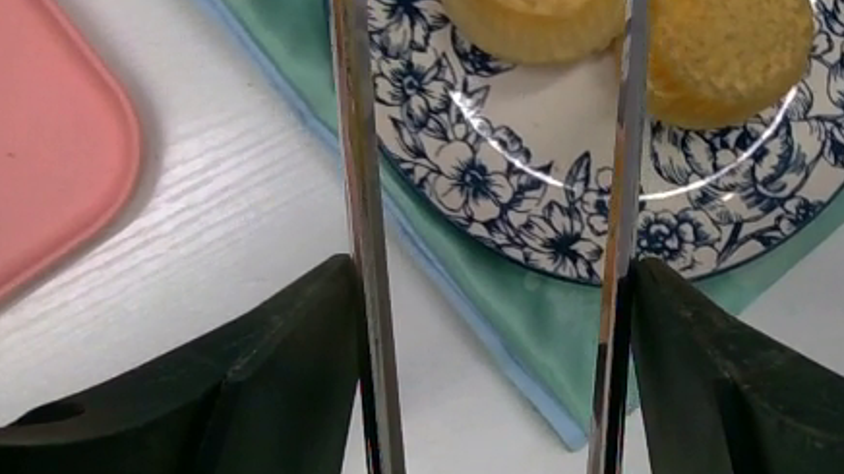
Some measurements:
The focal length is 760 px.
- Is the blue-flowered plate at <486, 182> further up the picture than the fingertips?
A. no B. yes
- B
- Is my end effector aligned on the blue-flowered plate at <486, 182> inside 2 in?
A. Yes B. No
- B
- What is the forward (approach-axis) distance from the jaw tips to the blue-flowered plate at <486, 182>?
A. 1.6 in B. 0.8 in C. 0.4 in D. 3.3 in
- D
